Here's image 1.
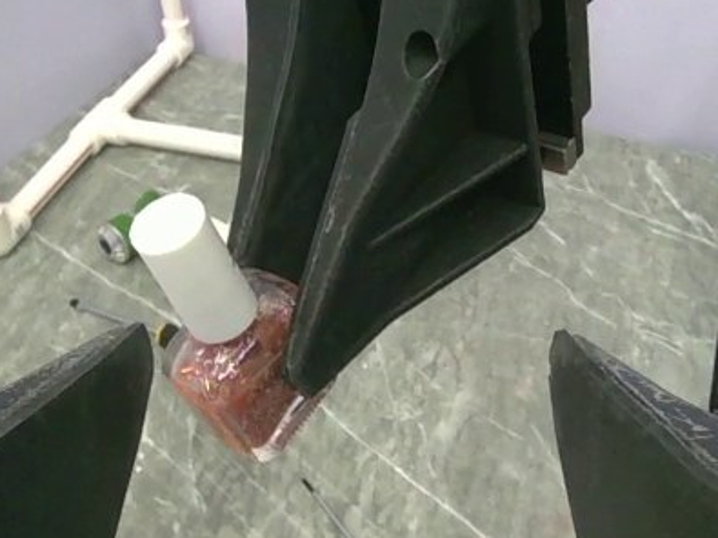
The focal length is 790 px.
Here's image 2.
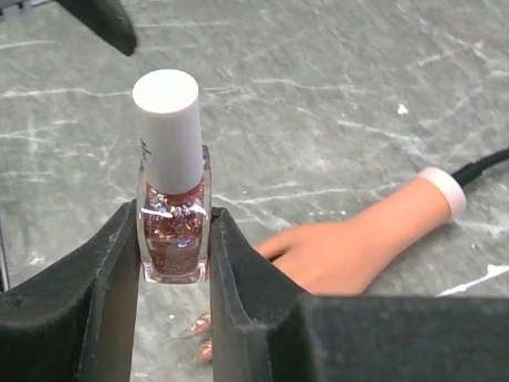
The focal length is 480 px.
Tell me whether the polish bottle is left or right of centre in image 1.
left

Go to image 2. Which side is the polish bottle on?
left

